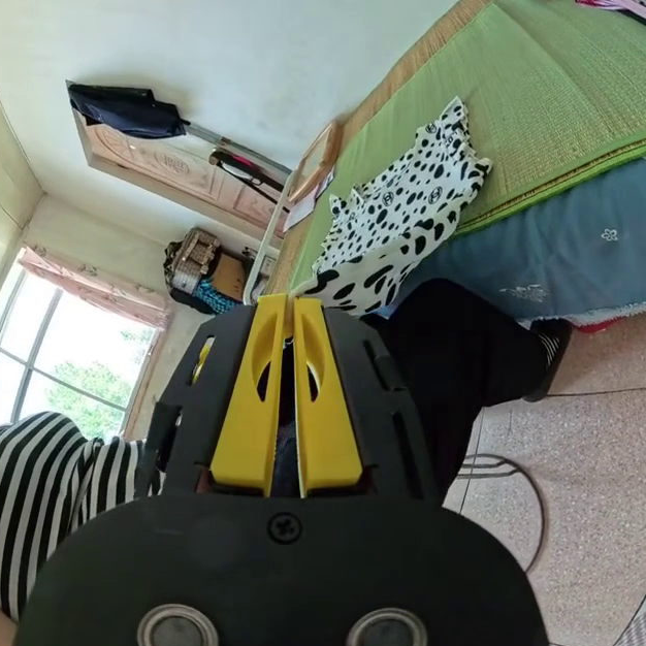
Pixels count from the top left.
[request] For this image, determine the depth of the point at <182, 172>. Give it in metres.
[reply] About 1.855 m.
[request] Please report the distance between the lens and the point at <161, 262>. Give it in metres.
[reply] About 2.991 m.
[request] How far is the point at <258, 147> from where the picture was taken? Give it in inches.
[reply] About 58.2 in.
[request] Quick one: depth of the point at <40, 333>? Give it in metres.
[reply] About 2.405 m.
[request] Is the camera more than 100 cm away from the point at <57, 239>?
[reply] Yes.
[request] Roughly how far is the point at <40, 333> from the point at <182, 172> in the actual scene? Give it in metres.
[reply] About 2.749 m.
